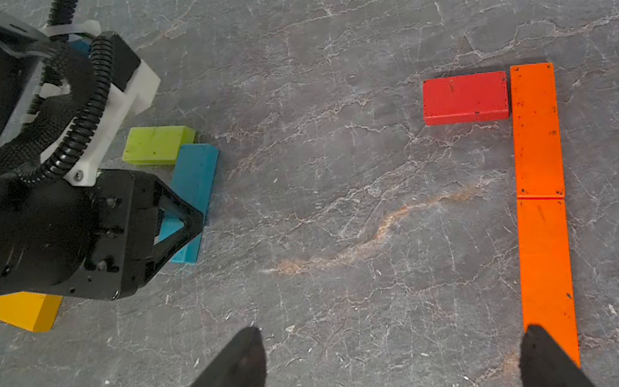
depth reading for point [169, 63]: 43 cm
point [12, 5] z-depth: 57 cm
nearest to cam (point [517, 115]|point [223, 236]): point [517, 115]
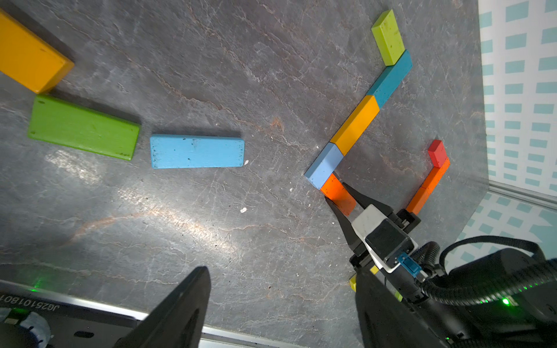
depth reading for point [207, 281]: 9 cm
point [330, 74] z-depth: 26 cm
